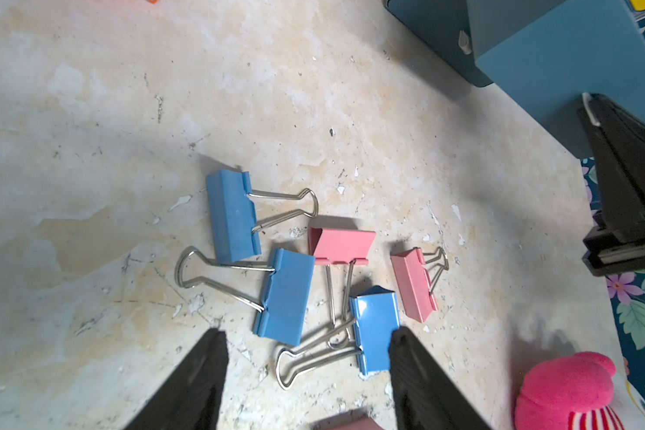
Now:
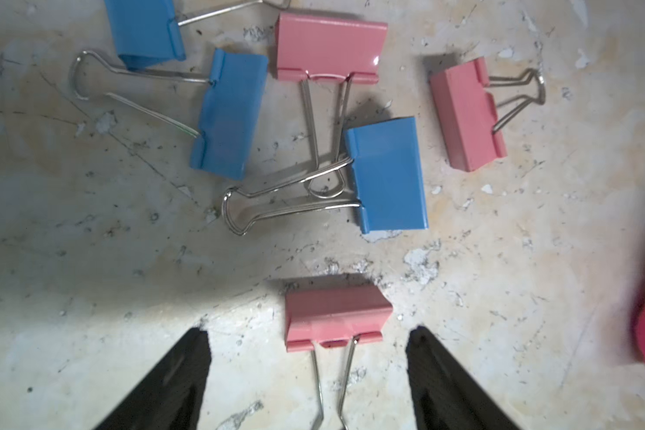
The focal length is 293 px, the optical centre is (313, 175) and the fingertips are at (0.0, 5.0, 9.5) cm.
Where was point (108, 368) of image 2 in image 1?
out of view
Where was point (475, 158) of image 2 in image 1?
[423, 312]
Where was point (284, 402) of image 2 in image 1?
out of view
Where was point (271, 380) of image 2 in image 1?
out of view
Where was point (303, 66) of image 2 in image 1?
[328, 256]
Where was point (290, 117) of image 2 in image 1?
[315, 288]
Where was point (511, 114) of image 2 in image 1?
[435, 278]
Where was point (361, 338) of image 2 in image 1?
out of view
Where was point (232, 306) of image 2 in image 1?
out of view
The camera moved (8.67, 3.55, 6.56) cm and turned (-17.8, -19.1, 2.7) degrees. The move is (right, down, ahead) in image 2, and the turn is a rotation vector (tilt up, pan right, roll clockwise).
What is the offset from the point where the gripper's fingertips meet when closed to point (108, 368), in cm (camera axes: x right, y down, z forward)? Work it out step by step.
Same point in image 1: out of view, so can't triangulate
Depth ≈ 13.1 cm
Right of the camera ≈ -9.2 cm
Down from the camera ≈ 8.1 cm
Offset = (right, down, depth) - fingertips = (-9.2, 8.1, 13.1) - (0.0, 5.0, 9.5) = (-9.2, 3.1, 3.6) cm
If I closed now, would that point be between the fingertips? no
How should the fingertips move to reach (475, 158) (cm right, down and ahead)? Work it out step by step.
Same point in image 1: (423, 312)
Lens distortion: small
Without the rotation = (423, 312) rotated by (17.8, 19.1, -2.7) degrees = (543, 220)
Parallax in x = 543 - 475 = 68 px
Pixels from centre = 543 - 313 = 230 px
Depth = (focal length * move right - pixels from centre * move ahead) / parallax = (293 * 8.67 - 230 * 6.56) / 68 = (2540.31 - 1508.8) / 68 = 1031.51 / 68 = 15.2 cm
Right of the camera = (x - centre x) * depth / focal length = (475 - 313) * 15.2 / 293 = 8.4 cm
Down from the camera = (y - centre y) * depth / focal length = (158 - 175) * 15.2 / 293 = -0.9 cm
Offset = (right, down, depth) - fingertips = (8.4, -0.9, 15.2) - (0.0, 5.0, 9.5) = (8.4, -5.9, 5.7) cm
If I closed now, would that point be between the fingertips? no
